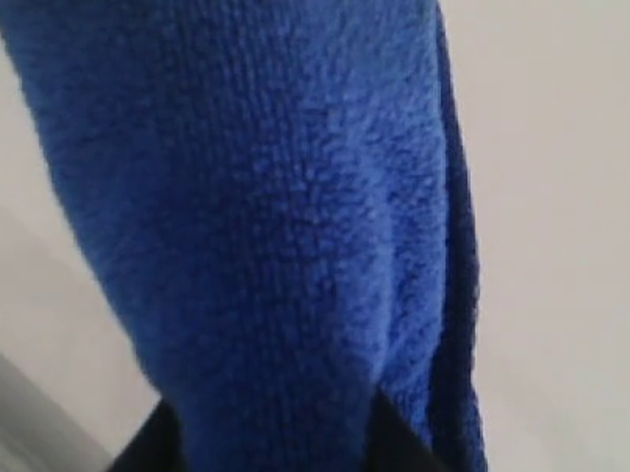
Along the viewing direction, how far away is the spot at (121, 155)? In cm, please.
8.4

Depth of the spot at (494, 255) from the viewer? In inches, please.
7.6

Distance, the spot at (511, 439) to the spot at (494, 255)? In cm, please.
4.9

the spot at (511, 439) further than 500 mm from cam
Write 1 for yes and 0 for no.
0

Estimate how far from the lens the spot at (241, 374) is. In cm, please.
8.6

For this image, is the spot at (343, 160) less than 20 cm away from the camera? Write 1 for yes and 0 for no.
1

